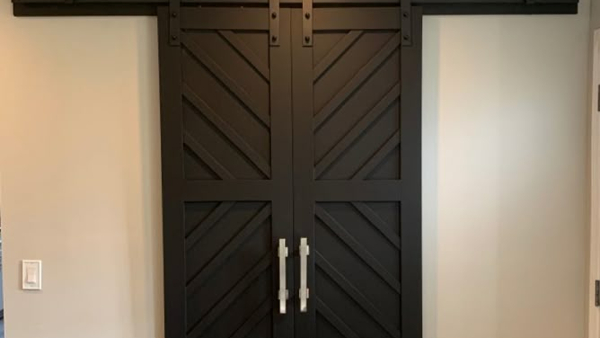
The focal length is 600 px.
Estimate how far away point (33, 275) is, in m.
2.527
